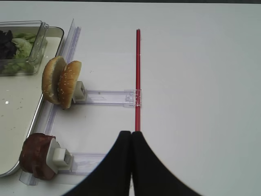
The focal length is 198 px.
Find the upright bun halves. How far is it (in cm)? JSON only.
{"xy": [61, 83], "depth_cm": 33.5}
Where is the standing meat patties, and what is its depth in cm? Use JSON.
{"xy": [34, 161], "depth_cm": 27.5}
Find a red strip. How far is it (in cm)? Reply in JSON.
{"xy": [138, 73], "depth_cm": 45.0}
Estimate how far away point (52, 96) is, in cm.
34.1
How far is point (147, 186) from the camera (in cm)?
6.6
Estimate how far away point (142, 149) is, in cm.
9.3
